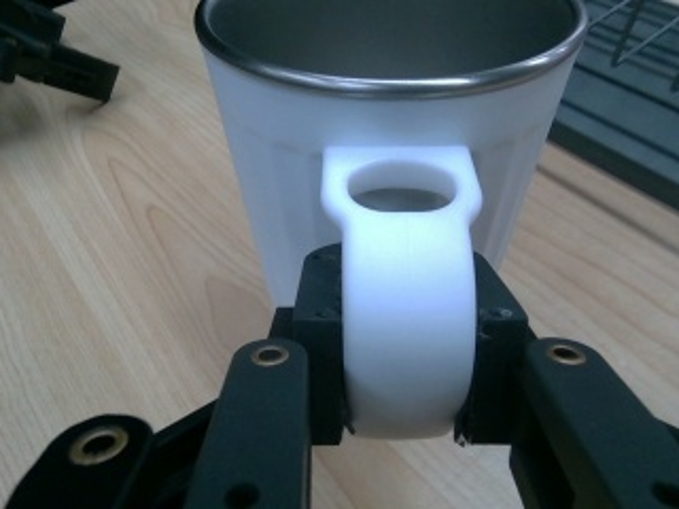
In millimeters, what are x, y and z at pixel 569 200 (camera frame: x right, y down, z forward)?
(109, -26, 214)

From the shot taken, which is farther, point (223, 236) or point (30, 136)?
point (30, 136)

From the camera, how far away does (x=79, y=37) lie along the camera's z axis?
0.348 meters

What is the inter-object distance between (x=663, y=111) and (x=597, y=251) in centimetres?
8.5

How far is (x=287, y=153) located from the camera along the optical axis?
3.72 inches

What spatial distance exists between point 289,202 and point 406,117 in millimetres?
36

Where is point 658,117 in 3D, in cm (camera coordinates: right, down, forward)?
(15.4, -6.6, 21.6)

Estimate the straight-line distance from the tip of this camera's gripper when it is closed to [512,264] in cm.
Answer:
10.4

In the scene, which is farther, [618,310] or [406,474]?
[618,310]

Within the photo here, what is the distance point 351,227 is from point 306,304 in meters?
0.015

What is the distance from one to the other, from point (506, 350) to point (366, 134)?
0.046 m

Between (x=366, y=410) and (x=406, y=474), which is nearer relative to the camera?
(x=366, y=410)

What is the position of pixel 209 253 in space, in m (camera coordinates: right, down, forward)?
(-0.060, -0.001, 0.213)

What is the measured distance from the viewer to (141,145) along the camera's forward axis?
0.868 feet

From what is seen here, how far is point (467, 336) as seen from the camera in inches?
2.82

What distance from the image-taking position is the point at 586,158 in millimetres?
228

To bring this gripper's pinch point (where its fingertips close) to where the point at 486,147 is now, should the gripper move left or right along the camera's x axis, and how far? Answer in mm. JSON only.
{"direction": "right", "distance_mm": 17}

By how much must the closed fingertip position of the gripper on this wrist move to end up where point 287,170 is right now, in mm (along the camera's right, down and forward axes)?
(-23, -24, -14)

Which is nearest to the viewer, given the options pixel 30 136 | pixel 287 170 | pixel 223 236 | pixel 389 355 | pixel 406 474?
pixel 389 355

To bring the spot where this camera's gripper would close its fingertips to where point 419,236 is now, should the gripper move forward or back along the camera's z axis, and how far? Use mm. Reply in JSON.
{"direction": "back", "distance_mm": 35}

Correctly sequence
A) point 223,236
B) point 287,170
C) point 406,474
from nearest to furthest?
point 287,170 → point 406,474 → point 223,236

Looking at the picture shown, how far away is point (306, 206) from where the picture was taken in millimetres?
105

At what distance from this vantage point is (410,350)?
0.234 feet

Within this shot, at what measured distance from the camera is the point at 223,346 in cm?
18.4

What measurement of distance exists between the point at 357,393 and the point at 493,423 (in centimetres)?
2.4

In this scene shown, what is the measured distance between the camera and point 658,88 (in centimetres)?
22.3

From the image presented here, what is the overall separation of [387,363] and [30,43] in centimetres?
27.1
